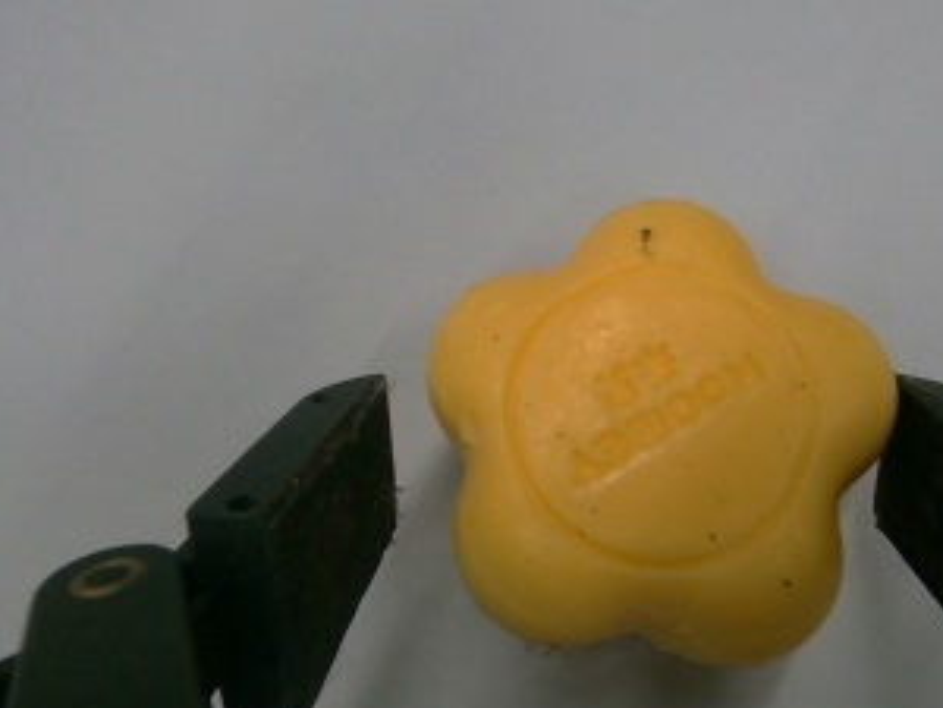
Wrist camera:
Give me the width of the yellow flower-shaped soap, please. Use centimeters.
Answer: 5.8 cm
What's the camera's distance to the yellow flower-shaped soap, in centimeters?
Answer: 8.5 cm
